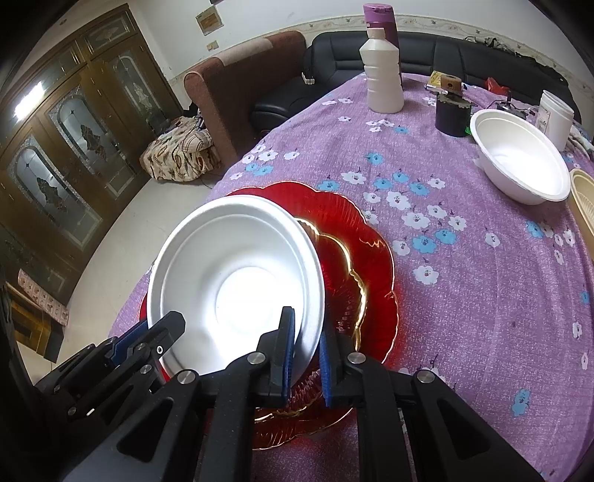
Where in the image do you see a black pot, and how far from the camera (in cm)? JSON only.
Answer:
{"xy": [451, 115], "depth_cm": 23.3}

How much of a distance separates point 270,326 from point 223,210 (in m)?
0.085

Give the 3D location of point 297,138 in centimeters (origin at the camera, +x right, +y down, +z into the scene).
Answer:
(-0.9, -17.3, 30.6)

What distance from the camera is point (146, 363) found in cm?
9.0

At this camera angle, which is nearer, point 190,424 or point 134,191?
point 190,424

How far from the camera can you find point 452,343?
0.440 ft

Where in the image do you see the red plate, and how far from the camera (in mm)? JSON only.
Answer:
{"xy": [368, 252], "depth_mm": 148}

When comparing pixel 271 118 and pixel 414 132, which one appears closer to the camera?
pixel 414 132

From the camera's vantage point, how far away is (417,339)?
0.143 m

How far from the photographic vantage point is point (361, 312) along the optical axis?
0.455 ft

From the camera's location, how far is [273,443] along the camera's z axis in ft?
0.304

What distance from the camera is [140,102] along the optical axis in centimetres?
185.1

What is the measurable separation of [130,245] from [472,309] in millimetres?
2359

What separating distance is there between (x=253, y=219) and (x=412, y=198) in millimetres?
165

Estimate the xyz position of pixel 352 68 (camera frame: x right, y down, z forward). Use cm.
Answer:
(31.0, -118.0, 105.6)

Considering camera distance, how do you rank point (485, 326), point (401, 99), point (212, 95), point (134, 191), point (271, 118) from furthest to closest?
point (134, 191), point (271, 118), point (212, 95), point (401, 99), point (485, 326)

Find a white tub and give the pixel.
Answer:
(555,119)

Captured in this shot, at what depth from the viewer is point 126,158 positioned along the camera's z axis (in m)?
2.036

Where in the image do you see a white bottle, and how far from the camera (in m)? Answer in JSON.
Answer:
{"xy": [382, 74], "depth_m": 0.263}

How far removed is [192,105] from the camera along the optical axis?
200.1cm

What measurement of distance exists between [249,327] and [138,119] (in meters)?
3.248
